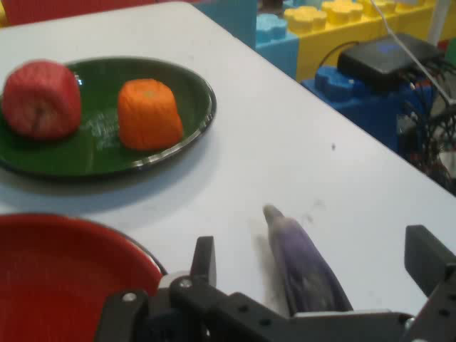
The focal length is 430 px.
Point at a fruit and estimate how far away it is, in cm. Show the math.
Position in the image: (41, 96)
Opposite edges: (41, 60), (41, 140)
Span in pixels = 140 - 60 = 80 px
Real span: about 7.7 cm
Depth = focal length * real span / span in pixels = 430 * 7.7 / 80 = 41.4 cm
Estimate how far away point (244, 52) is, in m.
0.606
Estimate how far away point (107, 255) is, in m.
0.295
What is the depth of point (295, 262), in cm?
27.8
